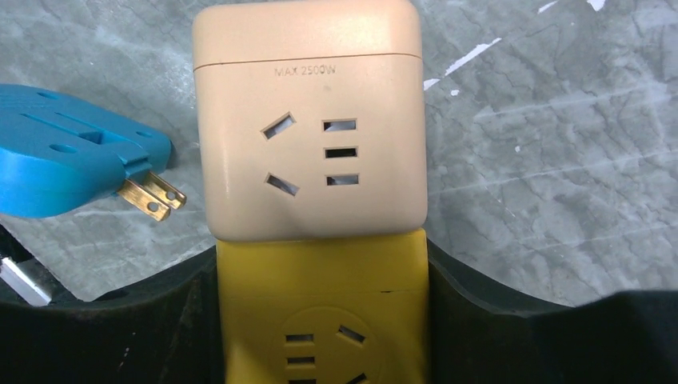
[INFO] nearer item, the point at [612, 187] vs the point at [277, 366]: The point at [277, 366].
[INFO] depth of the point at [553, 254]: 158 millimeters.
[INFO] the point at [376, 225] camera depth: 84 millimeters.
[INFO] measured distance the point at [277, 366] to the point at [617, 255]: 160 millimeters.
